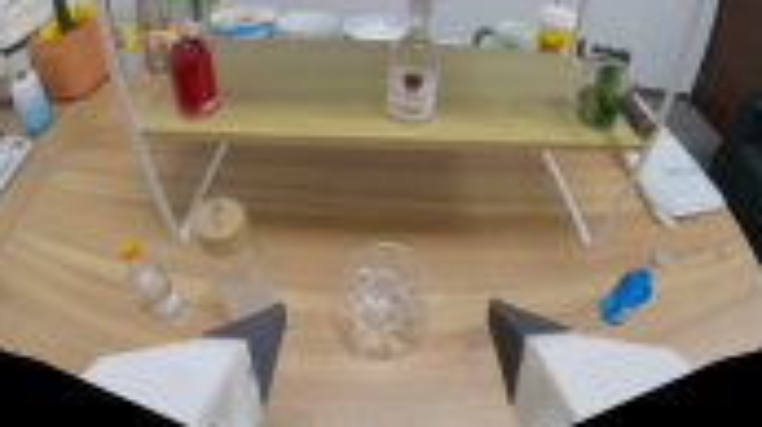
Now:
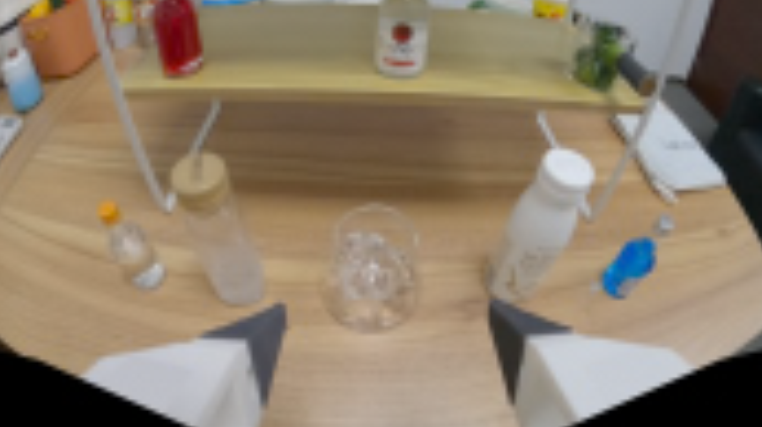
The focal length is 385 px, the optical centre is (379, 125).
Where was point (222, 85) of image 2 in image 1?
[238, 129]
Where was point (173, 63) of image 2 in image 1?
[190, 105]
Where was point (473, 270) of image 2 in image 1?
[477, 301]
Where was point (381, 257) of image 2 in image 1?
[390, 292]
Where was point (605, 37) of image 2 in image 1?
[607, 78]
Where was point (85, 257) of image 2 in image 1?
[101, 284]
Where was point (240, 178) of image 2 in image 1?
[253, 211]
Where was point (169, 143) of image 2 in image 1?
[182, 173]
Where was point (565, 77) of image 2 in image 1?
[569, 116]
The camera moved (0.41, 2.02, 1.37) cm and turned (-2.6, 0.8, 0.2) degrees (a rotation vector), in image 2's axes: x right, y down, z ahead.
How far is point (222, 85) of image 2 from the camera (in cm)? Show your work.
Same point in image 1: (238, 129)
Lens distortion: too large to triangulate
Estimated depth ≈ 28.2 cm
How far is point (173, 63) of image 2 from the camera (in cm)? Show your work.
Same point in image 1: (190, 105)
Lens distortion: too large to triangulate
Estimated depth ≈ 28.0 cm
